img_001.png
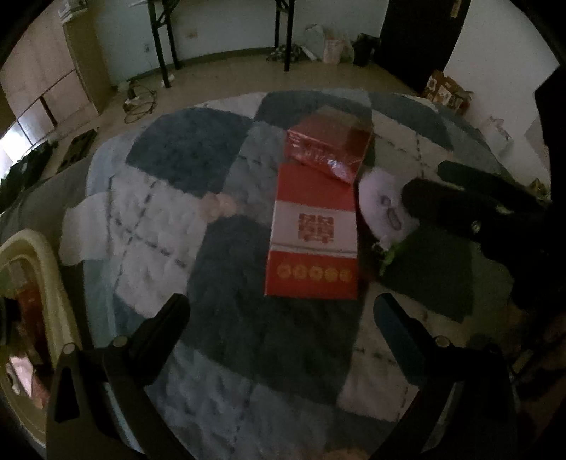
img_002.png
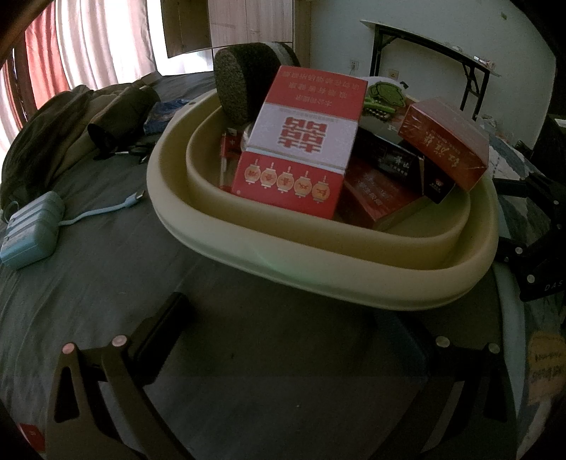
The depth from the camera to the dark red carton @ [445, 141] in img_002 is 8.6 centimeters.
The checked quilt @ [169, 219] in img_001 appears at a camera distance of 16.0 centimeters.
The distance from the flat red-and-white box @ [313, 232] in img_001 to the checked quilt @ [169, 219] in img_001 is 11.3 centimeters.
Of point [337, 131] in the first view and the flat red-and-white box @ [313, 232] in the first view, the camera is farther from point [337, 131] in the first view.
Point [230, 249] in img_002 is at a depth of 7.7 centimeters.
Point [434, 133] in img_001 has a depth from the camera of 25.0 centimeters.
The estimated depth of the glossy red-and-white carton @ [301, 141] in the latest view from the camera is 10.1 centimeters.
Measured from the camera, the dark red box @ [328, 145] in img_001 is 15.3 centimeters away.
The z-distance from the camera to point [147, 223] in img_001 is 15.7 centimeters.
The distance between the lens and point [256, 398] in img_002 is 8.0 centimeters.
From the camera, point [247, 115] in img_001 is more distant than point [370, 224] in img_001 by 7.0 centimeters.
